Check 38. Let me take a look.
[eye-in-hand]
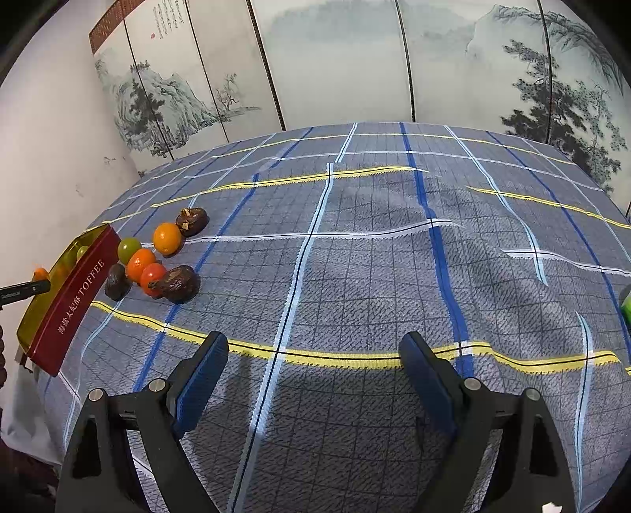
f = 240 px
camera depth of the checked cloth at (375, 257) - 17.6 centimetres.
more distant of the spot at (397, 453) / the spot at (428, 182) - The spot at (428, 182).
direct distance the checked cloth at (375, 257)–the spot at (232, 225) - 15.9 centimetres.
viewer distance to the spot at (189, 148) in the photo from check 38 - 122.2 centimetres.
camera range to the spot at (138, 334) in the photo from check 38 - 16.6 centimetres.
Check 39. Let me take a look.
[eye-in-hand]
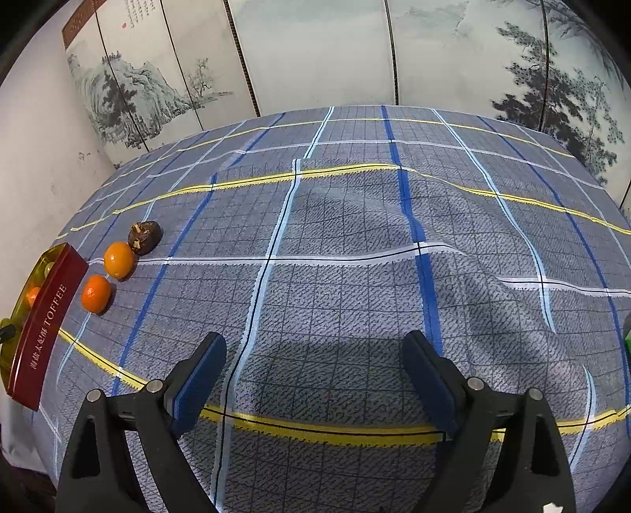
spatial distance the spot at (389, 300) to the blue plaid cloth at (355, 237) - 5.4 centimetres.
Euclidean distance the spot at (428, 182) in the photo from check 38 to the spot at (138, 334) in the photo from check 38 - 31.2 centimetres.
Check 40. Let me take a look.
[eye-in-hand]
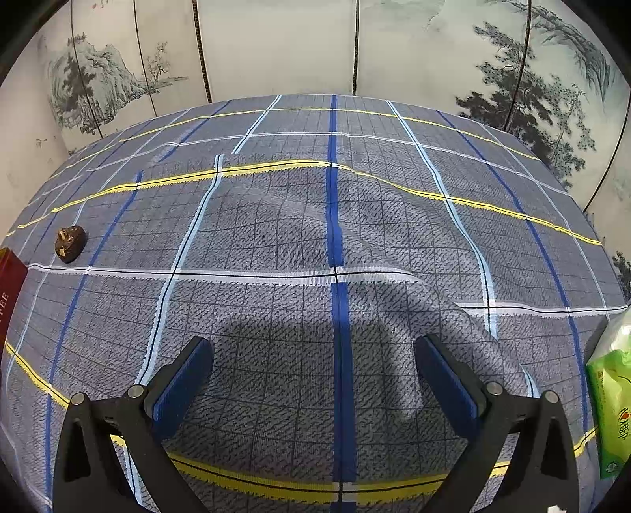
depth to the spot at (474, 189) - 19.5 centimetres.
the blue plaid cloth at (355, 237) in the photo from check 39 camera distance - 16.7 centimetres.
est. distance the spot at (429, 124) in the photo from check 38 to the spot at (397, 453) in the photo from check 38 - 57.1 centimetres.
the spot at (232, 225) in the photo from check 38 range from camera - 25.2 centimetres.
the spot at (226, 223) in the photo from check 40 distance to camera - 16.3 centimetres.
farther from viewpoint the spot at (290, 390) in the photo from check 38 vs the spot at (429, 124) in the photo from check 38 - The spot at (429, 124) in the photo from check 38.
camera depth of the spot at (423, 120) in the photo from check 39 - 32.2 centimetres.
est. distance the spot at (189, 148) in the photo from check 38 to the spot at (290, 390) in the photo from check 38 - 155.8 centimetres.
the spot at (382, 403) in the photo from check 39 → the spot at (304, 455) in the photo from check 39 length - 4.5 centimetres.
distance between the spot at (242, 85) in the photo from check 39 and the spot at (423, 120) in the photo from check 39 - 71.4 centimetres.
